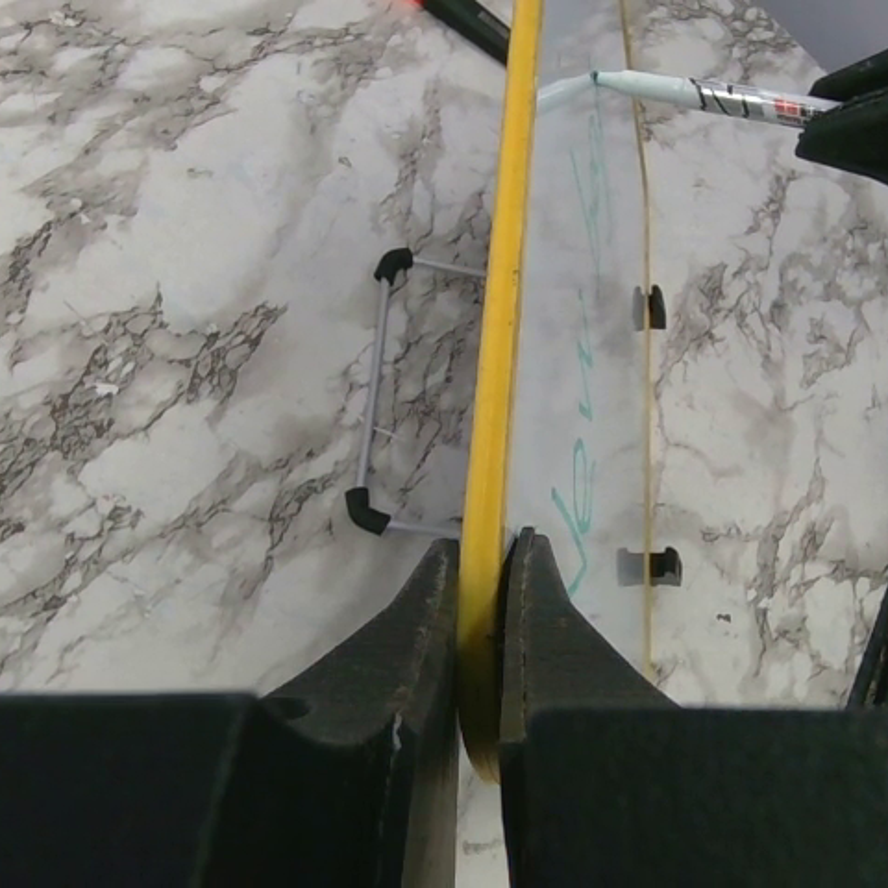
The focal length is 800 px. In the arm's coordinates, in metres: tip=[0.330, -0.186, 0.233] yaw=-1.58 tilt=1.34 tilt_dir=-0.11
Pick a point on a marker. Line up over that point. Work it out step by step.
Marker: at (713, 97)
Where the gripper would land: (296, 709)
Error right in the image ≈ 0.083 m
Error up in the image ≈ 0.176 m
Image right, in the arm's axes = (cos(yaw), sin(yaw)) = (cos(-1.58), sin(-1.58)) = (-0.009, -1.000)
Image up, in the arm's axes = (-sin(yaw), cos(yaw)) = (1.000, -0.009)
Move = error right · image right + error up · image up = 0.083 · (-0.009, -1.000) + 0.176 · (1.000, -0.009) = (0.175, -0.085) m
Target = tip + move = (0.330, -0.186) + (0.175, -0.085) = (0.505, -0.271) m
Distance to move = √(0.175² + (-0.085)²) = 0.195 m
Already lined up (within 0.02 m)? 0.195 ≥ 0.02, so no
